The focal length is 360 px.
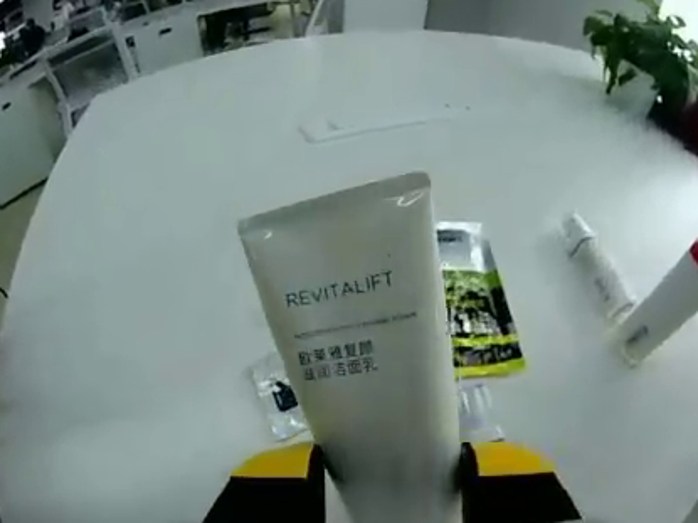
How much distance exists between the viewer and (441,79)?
61.2 cm

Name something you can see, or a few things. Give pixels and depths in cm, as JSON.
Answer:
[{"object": "green sachet", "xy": [476, 318], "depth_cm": 26.8}, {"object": "cream tube", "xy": [365, 365], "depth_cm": 8.1}, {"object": "slim white tube", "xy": [597, 266], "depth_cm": 27.7}, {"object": "red-banded bottle", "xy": [682, 286], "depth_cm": 17.0}, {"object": "white bench", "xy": [177, 214], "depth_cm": 35.9}]

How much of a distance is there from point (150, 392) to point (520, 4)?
320.6 centimetres

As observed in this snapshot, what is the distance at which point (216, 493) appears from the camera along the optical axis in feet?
0.607

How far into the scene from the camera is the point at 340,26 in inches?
90.60

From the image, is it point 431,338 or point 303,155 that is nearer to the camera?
point 431,338

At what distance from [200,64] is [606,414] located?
3.237ft

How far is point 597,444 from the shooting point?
191 mm

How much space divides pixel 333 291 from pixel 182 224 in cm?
32.4

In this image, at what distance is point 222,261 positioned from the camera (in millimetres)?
313

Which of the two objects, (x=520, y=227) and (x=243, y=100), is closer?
(x=520, y=227)

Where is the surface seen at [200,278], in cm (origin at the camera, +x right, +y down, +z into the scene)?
(-13.3, 1.4, 30.1)

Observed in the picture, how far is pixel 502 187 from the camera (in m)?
0.384

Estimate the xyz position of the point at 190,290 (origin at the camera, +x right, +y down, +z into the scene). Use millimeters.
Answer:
(-140, 23, 293)

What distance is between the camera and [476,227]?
33.8cm

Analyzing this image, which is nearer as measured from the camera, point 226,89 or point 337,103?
point 337,103

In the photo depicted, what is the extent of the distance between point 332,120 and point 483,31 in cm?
300.2

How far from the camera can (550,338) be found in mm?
254
